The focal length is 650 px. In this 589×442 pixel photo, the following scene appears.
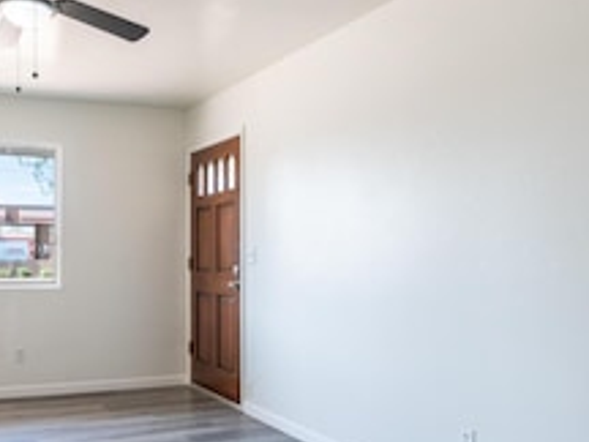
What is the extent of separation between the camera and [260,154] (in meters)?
4.93

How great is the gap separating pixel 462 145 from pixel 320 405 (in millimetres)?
1876

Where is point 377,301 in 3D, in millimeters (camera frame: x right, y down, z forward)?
(409, 458, 3771)

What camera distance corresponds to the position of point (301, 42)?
4.33 m

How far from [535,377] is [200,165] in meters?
3.60

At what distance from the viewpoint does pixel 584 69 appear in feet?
9.29

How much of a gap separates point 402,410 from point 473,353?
1.95ft

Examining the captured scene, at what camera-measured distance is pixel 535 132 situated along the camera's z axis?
300 centimetres

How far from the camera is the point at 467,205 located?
129 inches

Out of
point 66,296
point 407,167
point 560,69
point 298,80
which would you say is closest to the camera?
point 560,69

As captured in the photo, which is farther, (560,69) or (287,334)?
(287,334)

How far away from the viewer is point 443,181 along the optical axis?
3.40 metres

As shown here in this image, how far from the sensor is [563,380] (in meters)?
2.85

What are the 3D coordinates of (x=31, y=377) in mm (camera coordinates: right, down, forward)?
(-2277, 1352, 5138)

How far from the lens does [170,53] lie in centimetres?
431

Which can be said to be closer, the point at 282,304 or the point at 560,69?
the point at 560,69

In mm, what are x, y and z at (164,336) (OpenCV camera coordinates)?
(-1240, 1081, 5822)

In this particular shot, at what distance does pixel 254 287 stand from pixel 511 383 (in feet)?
7.60

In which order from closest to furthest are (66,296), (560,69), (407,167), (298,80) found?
1. (560,69)
2. (407,167)
3. (298,80)
4. (66,296)

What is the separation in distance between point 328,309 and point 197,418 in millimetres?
1386

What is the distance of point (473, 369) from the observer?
10.5 feet

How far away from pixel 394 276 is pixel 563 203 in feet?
3.31

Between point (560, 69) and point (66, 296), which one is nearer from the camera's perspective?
point (560, 69)
